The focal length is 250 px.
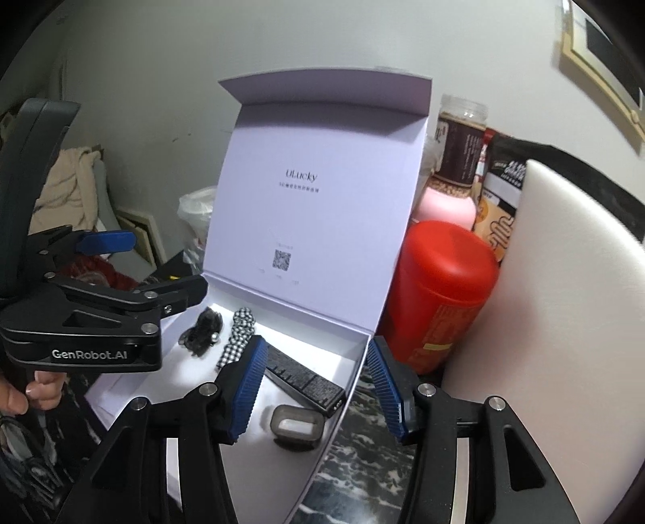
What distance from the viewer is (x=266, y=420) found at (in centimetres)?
21.5

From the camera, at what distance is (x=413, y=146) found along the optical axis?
0.198 meters

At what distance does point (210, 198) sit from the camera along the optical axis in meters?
0.297

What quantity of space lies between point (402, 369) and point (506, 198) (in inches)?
9.53

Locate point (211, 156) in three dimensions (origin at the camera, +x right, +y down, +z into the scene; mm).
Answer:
(-247, -275, 492)

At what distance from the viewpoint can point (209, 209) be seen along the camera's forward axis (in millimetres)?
287

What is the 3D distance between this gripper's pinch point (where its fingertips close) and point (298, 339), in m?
0.169

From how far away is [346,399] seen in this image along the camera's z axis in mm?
198

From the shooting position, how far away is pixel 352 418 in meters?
0.224

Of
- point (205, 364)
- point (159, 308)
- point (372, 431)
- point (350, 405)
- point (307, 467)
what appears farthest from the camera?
point (205, 364)

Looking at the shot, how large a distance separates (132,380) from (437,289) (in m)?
0.329

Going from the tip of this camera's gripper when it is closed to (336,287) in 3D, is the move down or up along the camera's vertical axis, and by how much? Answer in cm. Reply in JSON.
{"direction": "up", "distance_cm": 2.5}

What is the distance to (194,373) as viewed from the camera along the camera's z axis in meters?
0.245

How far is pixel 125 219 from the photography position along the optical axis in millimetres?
831

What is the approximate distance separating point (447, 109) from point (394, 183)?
0.120 meters

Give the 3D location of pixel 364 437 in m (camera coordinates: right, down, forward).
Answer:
(0.046, 0.162, 0.207)

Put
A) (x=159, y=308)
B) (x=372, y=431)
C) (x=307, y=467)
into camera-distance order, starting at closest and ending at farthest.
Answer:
1. (x=159, y=308)
2. (x=307, y=467)
3. (x=372, y=431)

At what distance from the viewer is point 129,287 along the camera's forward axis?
2.271ft

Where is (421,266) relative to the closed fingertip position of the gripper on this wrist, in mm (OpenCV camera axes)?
(84, -44, 61)

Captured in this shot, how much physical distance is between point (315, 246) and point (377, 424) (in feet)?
0.641

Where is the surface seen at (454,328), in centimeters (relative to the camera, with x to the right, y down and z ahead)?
(12.5, 4.9, 20.0)

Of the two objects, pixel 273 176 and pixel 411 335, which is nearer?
pixel 411 335

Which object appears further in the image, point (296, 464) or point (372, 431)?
point (372, 431)

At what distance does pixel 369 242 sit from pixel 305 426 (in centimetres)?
17.2

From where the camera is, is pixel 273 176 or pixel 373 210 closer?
pixel 373 210

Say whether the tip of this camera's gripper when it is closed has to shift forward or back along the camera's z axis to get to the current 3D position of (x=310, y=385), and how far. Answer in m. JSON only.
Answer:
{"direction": "forward", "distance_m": 0.076}

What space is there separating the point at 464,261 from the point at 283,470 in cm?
24.5
